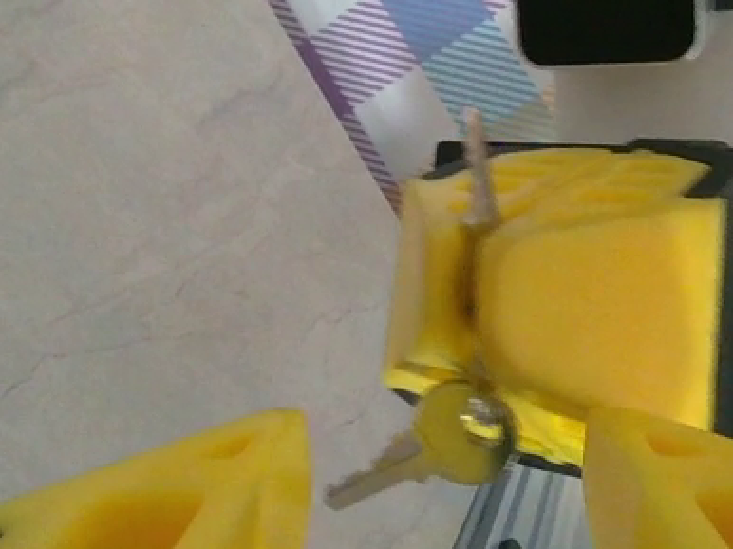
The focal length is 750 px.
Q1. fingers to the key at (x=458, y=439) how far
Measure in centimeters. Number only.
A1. 0.2

